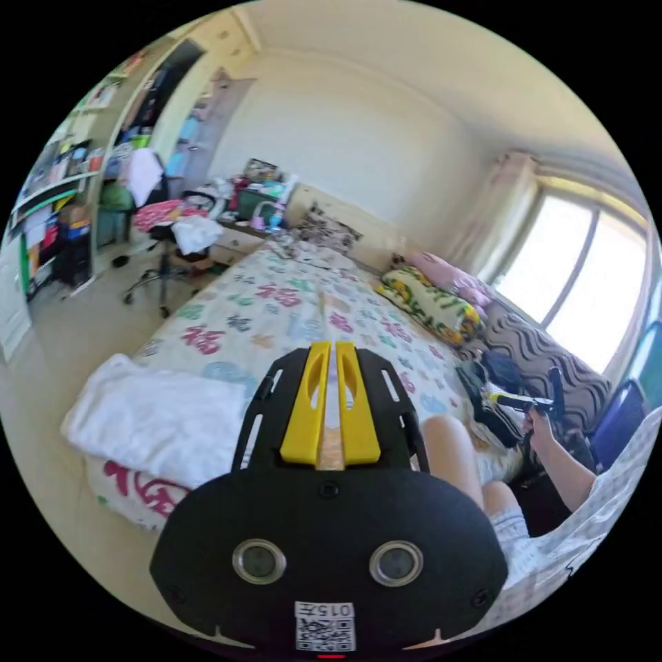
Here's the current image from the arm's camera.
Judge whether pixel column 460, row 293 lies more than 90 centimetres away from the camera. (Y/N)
Y.

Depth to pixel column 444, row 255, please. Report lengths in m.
2.061 metres.

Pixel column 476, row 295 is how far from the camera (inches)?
55.8 inches.

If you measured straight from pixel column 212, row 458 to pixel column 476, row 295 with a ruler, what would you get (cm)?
197.8 centimetres.

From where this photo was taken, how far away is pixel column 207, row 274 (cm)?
184.5 centimetres.

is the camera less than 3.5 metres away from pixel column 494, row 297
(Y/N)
Y.

